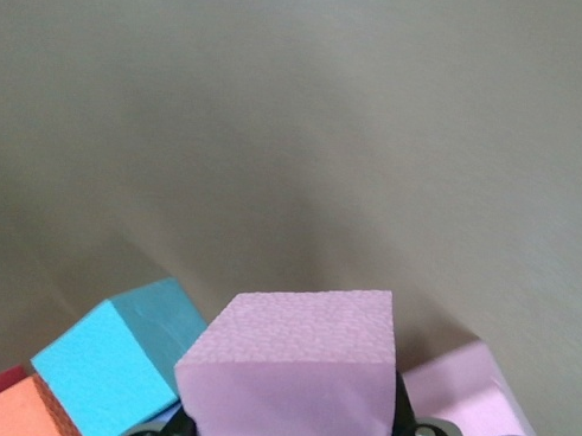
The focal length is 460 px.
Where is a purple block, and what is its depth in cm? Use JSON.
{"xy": [286, 382], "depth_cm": 12.0}
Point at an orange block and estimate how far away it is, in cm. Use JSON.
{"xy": [10, 423], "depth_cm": 24.1}
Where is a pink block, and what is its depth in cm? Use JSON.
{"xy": [460, 388], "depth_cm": 23.4}
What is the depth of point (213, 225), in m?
0.277
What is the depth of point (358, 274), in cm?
26.2
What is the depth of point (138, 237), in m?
0.287
